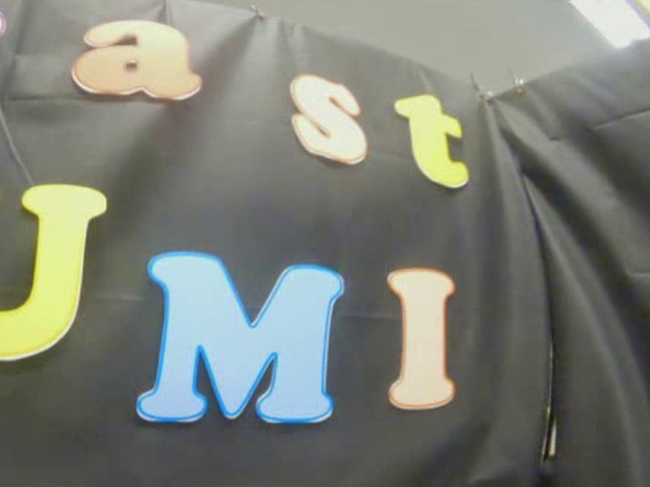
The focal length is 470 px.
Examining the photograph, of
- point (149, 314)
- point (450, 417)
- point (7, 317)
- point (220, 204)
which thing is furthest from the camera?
point (450, 417)

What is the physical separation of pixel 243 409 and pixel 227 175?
46.9 centimetres

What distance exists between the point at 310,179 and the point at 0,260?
59.7 centimetres

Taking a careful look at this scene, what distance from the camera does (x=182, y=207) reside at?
78.3 cm

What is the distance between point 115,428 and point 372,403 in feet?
1.60

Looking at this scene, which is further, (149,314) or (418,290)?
(418,290)

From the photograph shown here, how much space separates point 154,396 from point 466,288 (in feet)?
2.40

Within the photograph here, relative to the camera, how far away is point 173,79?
851 mm

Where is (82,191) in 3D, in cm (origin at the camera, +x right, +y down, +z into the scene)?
(-39.5, -11.1, 70.0)

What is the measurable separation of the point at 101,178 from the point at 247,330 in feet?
1.29

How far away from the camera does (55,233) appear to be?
25.70 inches

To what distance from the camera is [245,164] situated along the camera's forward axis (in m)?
0.86

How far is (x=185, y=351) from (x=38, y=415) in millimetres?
268

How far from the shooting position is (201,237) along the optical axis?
78.5cm

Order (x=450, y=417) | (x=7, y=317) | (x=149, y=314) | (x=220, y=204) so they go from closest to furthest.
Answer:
(x=7, y=317) < (x=149, y=314) < (x=220, y=204) < (x=450, y=417)

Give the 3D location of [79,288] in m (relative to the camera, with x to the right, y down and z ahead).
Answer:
(-0.379, 0.076, 0.643)

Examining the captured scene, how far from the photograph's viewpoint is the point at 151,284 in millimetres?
722

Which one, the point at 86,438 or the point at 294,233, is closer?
the point at 86,438

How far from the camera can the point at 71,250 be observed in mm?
656

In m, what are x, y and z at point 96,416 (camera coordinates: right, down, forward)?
(-0.339, 0.307, 0.607)

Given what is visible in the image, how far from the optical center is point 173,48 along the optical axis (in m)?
0.87

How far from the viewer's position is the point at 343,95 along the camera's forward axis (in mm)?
1031
